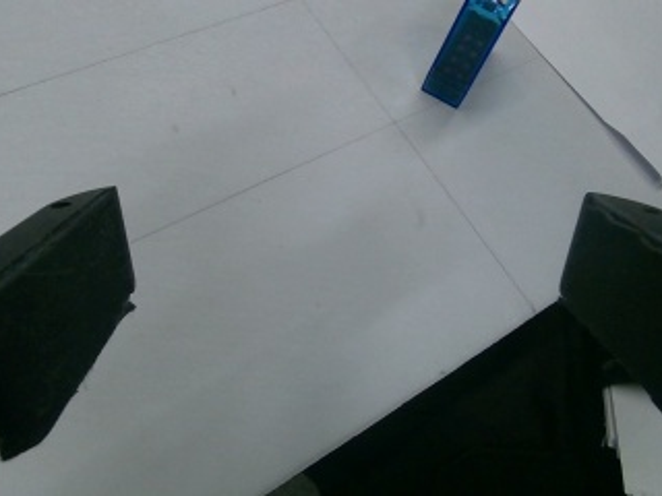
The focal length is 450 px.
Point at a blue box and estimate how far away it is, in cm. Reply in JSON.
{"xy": [462, 46], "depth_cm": 19.3}
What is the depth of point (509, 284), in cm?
18.9
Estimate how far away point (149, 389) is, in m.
0.16
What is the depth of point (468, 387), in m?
0.18
